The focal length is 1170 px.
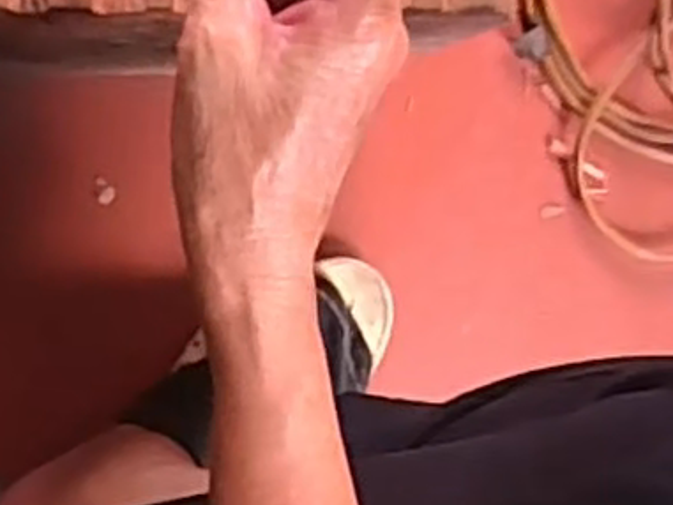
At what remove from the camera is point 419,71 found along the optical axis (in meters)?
0.679

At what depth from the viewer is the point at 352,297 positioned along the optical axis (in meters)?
0.670

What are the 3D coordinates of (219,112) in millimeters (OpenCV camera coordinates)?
(-34, -40, 332)

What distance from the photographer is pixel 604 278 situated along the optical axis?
28.56 inches

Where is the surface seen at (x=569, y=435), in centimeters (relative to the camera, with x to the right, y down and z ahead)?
(7.1, 5.6, 38.1)

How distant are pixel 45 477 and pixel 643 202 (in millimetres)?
386

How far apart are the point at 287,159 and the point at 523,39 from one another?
388mm

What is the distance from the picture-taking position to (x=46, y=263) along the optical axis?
63.2 cm

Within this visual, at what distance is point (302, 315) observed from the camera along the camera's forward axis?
35.6cm

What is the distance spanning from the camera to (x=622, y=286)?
72.9cm

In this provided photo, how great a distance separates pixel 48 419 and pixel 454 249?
25.6cm

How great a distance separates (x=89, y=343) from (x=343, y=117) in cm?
34.2

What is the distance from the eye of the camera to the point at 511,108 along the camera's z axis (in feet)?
2.301

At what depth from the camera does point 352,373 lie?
663mm

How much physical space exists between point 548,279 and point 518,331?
0.035 m

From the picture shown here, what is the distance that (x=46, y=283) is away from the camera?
24.96 inches

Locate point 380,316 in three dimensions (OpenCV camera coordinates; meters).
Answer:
(0.023, 0.036, 0.674)
